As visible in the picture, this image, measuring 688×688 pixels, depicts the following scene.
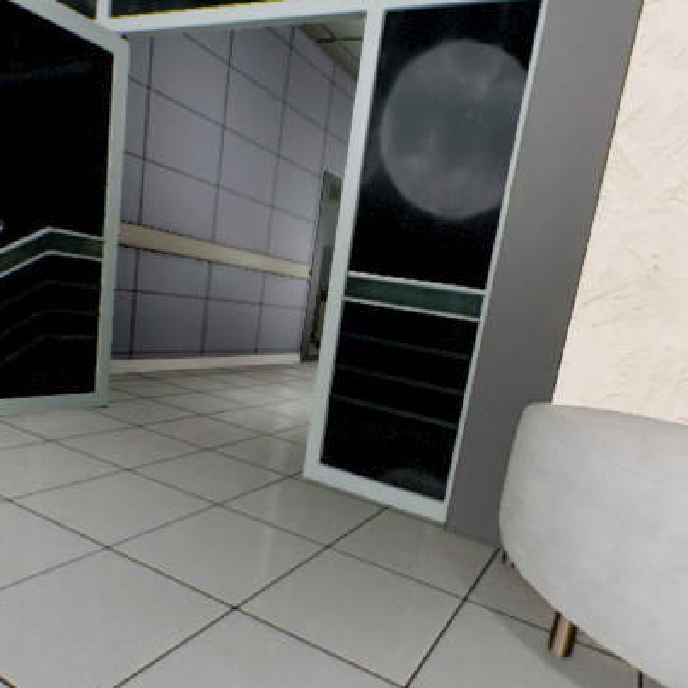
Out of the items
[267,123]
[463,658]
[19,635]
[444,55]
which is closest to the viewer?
[19,635]

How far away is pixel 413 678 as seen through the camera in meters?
1.21

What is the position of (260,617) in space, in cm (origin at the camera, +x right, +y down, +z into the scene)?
(-22, 73, 138)

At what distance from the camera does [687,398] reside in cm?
177

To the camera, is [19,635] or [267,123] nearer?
[19,635]

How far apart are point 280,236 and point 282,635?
503cm

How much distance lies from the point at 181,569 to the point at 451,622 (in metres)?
0.81

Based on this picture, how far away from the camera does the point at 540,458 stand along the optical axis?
1.47 meters

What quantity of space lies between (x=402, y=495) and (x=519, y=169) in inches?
53.4

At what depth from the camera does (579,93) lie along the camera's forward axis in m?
1.93

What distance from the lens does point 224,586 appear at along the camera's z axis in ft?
4.94

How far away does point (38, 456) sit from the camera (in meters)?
2.32

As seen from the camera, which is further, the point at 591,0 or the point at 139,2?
the point at 139,2

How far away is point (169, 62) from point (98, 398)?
8.84ft

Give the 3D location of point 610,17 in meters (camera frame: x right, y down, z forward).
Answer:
(0.87, -1.04, 1.89)

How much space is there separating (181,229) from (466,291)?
3230 millimetres

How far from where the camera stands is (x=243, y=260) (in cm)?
540

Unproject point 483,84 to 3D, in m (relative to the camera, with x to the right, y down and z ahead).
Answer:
(0.53, -0.96, 2.18)

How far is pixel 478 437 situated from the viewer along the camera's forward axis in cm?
207

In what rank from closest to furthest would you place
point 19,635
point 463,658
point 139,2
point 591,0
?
point 19,635
point 463,658
point 591,0
point 139,2

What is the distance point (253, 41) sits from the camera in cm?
519

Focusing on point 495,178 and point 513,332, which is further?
point 495,178

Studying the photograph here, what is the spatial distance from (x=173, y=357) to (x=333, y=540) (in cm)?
335
